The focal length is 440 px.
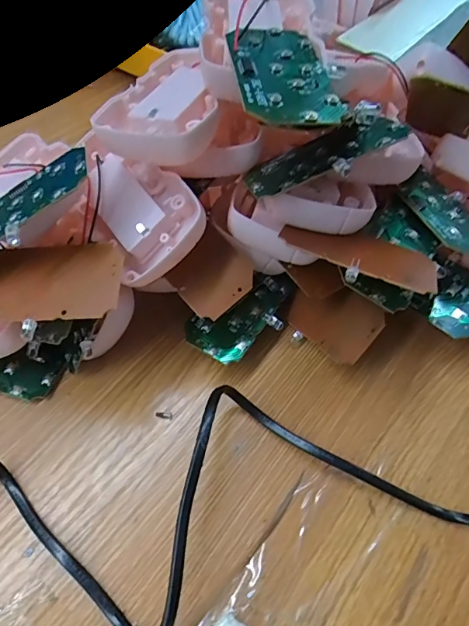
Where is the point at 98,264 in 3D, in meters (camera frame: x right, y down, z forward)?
(-0.061, -0.022, 0.196)

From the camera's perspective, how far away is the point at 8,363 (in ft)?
0.79

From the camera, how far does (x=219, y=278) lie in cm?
22.5

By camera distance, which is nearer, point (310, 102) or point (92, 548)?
point (310, 102)

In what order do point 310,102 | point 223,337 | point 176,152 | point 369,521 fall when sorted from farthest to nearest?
point 223,337 > point 369,521 > point 176,152 > point 310,102

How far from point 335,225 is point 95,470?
16.7 centimetres

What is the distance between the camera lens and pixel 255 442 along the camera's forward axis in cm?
22.7

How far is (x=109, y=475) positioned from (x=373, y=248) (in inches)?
6.75

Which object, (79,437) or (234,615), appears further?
(79,437)

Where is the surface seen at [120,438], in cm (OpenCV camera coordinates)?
(-5.8, 6.4, 22.4)

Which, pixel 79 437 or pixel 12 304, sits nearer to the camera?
pixel 12 304

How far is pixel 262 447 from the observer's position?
0.23 metres

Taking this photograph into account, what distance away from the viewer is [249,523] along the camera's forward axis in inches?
8.11

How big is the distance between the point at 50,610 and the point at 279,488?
0.365 ft

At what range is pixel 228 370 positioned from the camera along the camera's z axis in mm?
246

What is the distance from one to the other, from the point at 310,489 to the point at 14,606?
0.453ft

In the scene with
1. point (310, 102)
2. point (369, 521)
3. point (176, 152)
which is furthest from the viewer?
point (369, 521)

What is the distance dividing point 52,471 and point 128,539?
0.05 m

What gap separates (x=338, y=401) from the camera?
9.50 inches

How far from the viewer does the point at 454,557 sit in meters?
0.20

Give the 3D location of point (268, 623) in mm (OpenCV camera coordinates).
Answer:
(14, 129, 181)

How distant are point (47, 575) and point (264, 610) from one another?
0.311 ft

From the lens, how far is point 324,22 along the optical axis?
40.9cm
